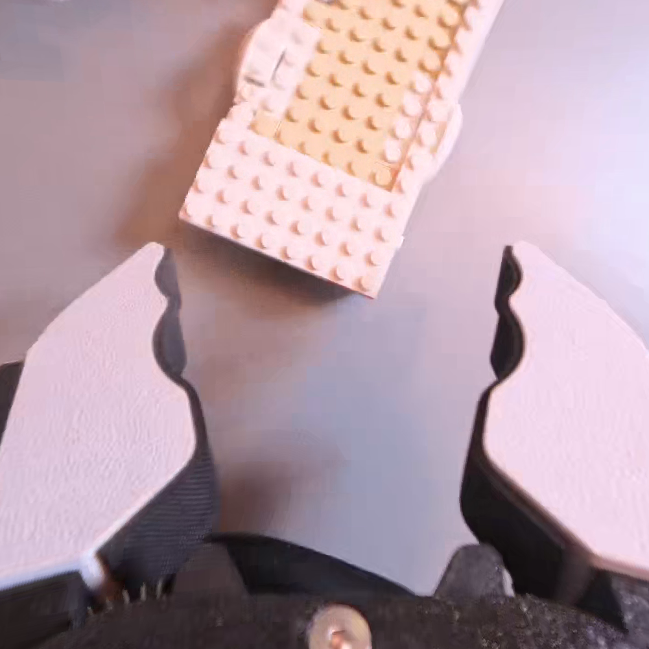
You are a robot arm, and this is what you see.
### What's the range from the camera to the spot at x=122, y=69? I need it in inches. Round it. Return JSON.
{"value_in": 7}

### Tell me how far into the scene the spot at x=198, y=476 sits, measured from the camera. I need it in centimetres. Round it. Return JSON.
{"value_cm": 8}

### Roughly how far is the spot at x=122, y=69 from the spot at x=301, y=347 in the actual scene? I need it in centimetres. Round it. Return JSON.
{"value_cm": 11}

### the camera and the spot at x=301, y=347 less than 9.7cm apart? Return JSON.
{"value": false}

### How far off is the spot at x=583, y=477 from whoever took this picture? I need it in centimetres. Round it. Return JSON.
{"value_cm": 7}

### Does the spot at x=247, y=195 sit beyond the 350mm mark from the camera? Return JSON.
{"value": false}

